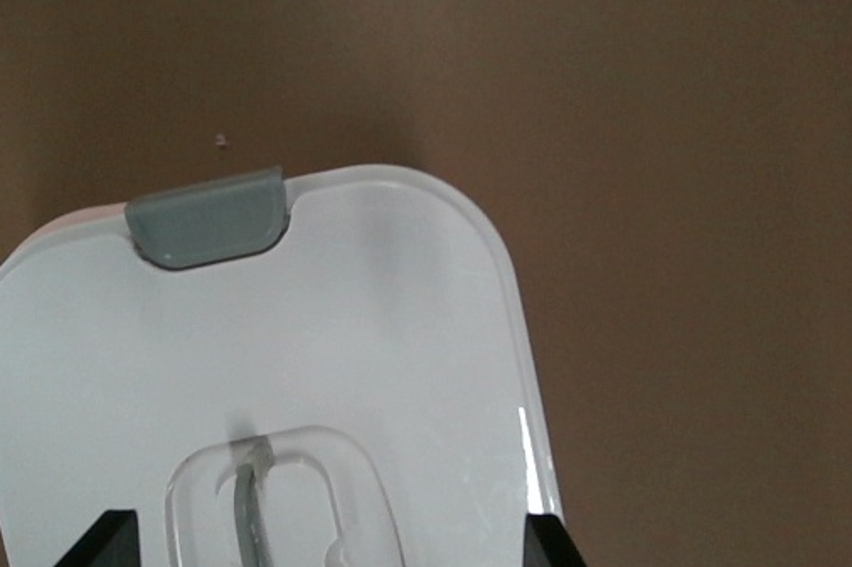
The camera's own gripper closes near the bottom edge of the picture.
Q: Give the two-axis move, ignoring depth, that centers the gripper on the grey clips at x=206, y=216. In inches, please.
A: 2.2 inches to the left, then 3.4 inches up
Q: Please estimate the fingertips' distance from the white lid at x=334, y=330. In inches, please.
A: 4.5 inches
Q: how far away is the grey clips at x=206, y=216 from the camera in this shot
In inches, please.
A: 10.2 inches
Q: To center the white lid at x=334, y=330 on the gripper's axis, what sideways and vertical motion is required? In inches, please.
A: 0.2 inches to the left, then 1.6 inches up
